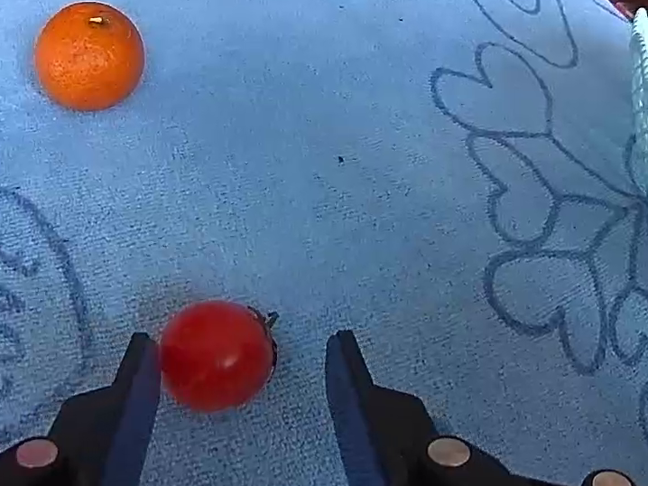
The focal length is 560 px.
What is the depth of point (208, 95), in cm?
20.7
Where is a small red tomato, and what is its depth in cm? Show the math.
Pixel: (215, 352)
Edges: (207, 301), (227, 410)
Apparent size = √((227 − 207)² + (410 − 301)²) = 111 px
True size ≈ 2.7 cm
Distance from the camera = focal length × true size / apparent size = 560 × 2.7 / 111 = 13.6 cm
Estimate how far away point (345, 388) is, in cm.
10.0
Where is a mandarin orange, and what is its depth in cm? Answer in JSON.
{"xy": [89, 54], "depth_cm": 17.5}
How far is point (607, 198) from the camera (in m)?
0.20
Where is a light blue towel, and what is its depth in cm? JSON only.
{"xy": [294, 153], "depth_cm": 19.4}
